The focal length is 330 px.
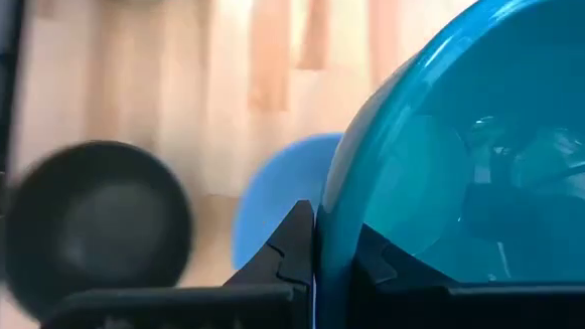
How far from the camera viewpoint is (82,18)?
347mm

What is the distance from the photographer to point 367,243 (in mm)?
76

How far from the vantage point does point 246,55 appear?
35.9cm

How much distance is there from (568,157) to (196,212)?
0.297 metres

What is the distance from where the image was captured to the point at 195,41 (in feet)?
1.165

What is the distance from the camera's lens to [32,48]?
339 mm

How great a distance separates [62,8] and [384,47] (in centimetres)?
35.4

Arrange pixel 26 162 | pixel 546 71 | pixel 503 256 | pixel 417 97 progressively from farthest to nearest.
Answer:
pixel 26 162 > pixel 503 256 > pixel 546 71 > pixel 417 97

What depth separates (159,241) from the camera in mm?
310

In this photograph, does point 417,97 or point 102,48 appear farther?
point 102,48

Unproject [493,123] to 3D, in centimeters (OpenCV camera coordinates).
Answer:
(8.4, -1.7, 13.5)

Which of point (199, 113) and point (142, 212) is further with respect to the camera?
point (199, 113)

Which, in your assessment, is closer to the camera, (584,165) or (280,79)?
(584,165)

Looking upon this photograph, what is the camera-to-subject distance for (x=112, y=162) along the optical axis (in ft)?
0.937

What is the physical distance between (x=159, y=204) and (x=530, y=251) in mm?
288

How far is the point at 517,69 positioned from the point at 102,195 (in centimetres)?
32.8

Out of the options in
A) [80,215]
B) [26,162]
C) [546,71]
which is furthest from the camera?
[26,162]

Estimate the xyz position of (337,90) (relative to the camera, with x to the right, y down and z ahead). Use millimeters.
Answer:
(51, -83, 364)

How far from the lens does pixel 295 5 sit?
14.59 inches

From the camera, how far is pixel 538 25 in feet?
0.337

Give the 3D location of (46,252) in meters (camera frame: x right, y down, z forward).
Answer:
(-0.206, 0.073, 0.275)

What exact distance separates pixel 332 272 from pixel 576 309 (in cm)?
4.5

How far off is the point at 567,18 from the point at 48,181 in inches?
13.34
